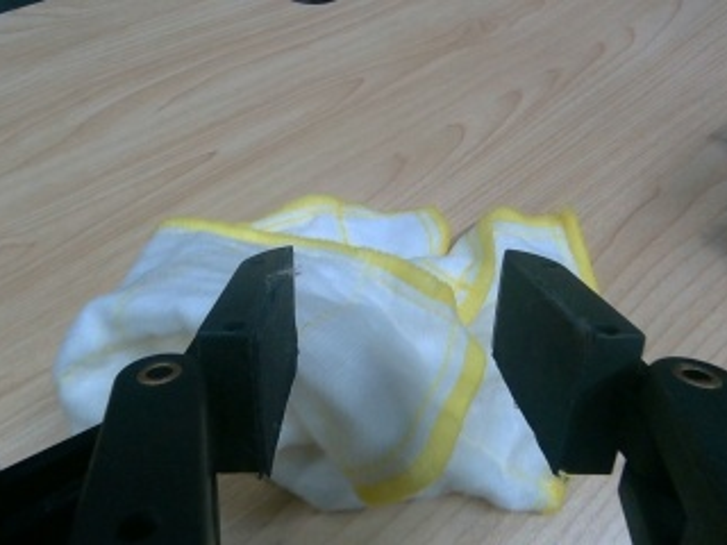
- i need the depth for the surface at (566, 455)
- about 7.8 cm
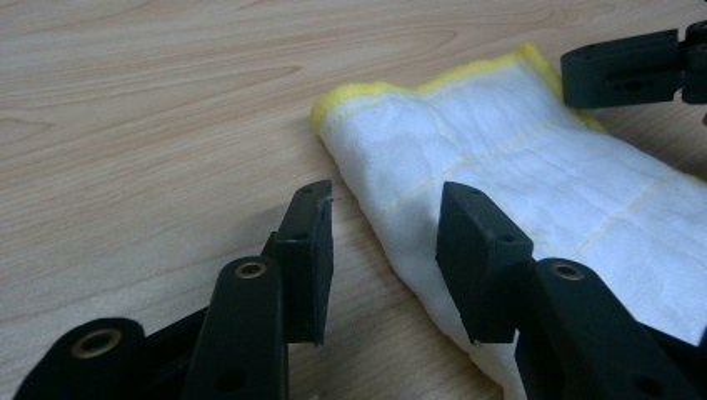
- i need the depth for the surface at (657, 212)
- about 13.2 cm
